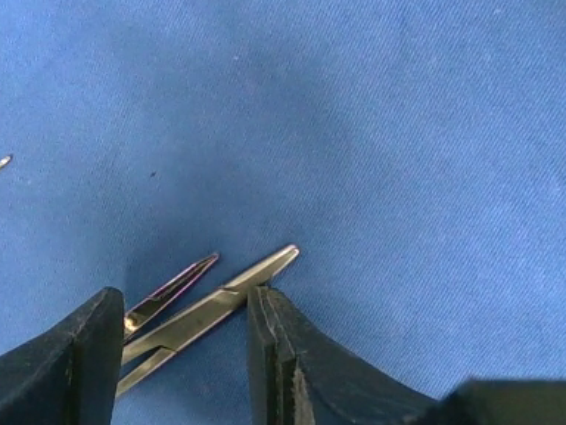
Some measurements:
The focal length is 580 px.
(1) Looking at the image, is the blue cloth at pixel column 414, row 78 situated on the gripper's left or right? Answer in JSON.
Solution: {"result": "right"}
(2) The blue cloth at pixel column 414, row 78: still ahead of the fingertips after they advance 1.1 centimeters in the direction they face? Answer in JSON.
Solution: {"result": true}
